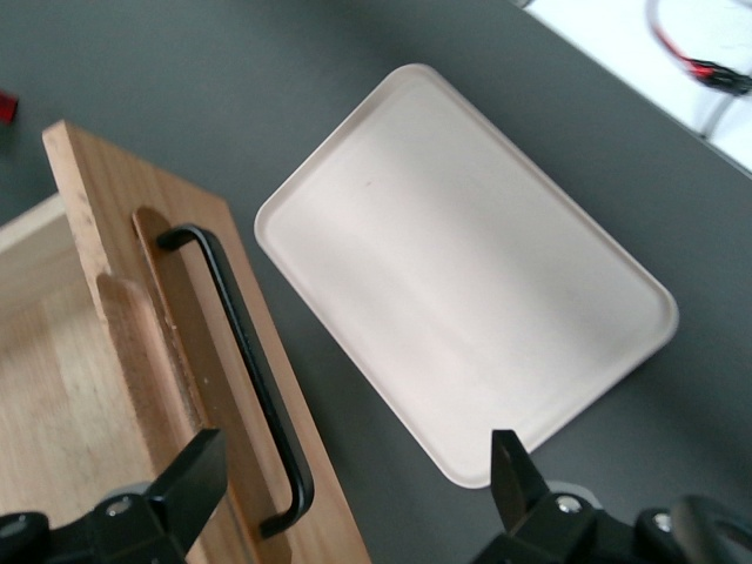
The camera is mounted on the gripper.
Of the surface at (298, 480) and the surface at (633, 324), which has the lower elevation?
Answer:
the surface at (633, 324)
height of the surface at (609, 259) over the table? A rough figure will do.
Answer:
about 0 cm
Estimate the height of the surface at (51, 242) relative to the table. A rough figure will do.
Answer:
about 24 cm
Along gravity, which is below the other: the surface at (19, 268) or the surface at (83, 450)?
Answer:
the surface at (83, 450)
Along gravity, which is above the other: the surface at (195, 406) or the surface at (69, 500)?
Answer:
the surface at (195, 406)
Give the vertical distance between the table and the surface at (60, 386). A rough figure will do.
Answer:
about 18 cm
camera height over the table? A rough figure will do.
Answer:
about 46 cm
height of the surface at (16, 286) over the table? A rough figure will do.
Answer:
about 21 cm
